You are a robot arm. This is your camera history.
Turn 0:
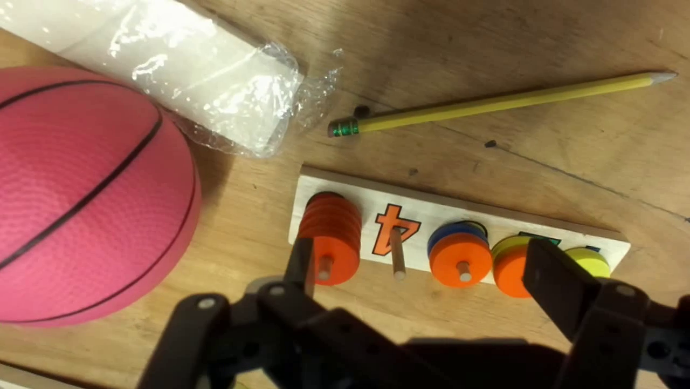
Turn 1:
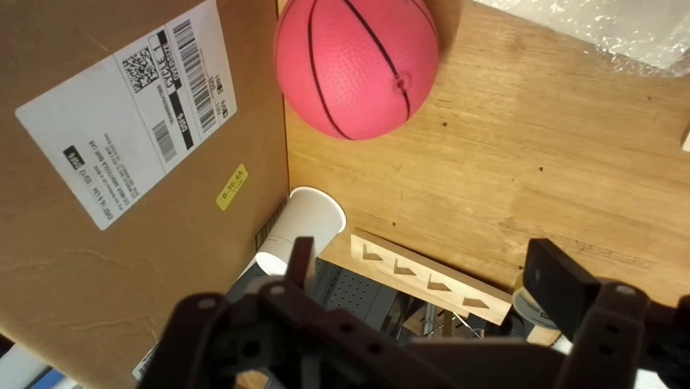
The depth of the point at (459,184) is 40.6 cm.
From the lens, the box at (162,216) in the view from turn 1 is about 32.1 cm away.
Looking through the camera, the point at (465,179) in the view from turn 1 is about 39.8 cm away.
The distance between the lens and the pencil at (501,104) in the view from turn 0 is 21.4 cm.
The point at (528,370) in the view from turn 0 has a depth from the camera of 8.7 cm.
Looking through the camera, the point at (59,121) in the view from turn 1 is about 21.5 cm away.
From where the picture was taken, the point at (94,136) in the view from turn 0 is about 15.5 cm away.
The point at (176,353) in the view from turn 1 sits 8.9 cm from the camera.
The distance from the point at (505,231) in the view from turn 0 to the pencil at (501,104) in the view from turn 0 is 8.4 cm.
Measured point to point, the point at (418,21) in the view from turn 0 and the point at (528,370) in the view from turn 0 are 17.0 cm apart.
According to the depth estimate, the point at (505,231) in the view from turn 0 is 25.3 cm from the camera.
